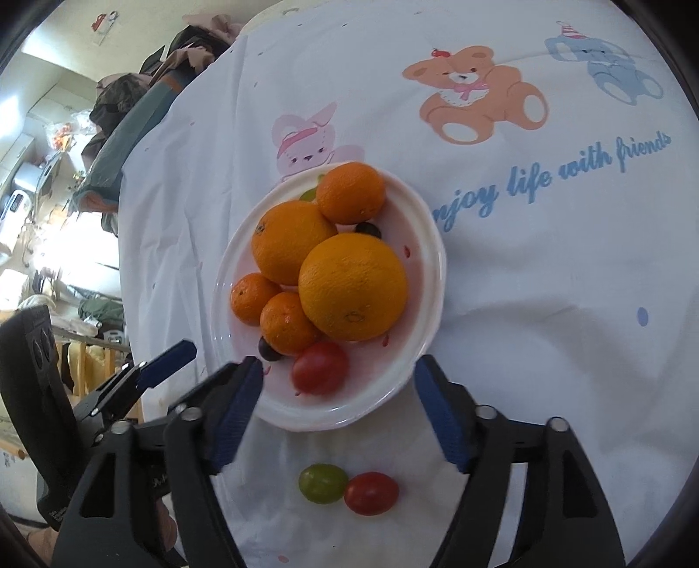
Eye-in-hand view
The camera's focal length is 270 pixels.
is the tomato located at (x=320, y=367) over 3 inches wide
Nope.

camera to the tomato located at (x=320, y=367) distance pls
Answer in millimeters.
156 millimeters.

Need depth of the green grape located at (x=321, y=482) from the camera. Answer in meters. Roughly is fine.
0.14 meters.

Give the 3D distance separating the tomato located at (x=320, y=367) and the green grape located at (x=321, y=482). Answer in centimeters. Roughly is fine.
8 centimeters.

